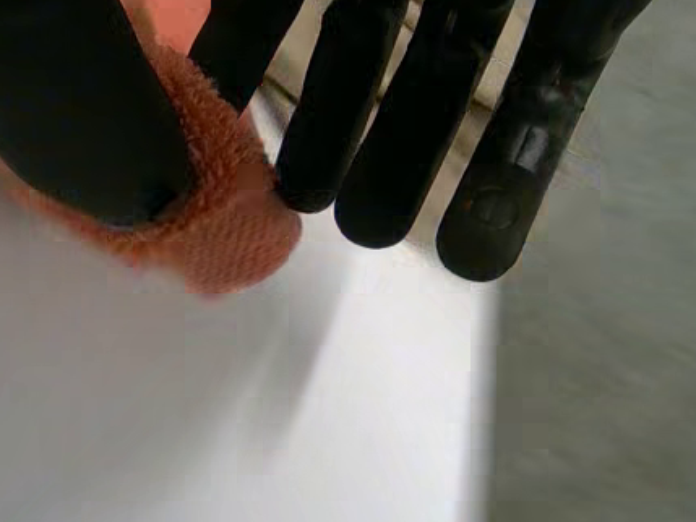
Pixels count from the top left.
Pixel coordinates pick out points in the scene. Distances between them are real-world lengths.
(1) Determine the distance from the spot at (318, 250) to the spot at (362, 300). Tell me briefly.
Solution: Roughly 1.0 inches in a straight line.
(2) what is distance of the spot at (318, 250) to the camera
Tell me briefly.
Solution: 9.3 inches.
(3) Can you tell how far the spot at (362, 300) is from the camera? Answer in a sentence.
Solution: Its depth is about 9.6 inches.
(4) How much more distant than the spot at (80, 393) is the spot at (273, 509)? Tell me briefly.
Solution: 1.2 inches behind.
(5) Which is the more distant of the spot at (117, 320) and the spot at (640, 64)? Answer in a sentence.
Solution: It's the spot at (640, 64).
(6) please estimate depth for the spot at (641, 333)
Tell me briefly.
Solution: About 31.1 inches from the camera.
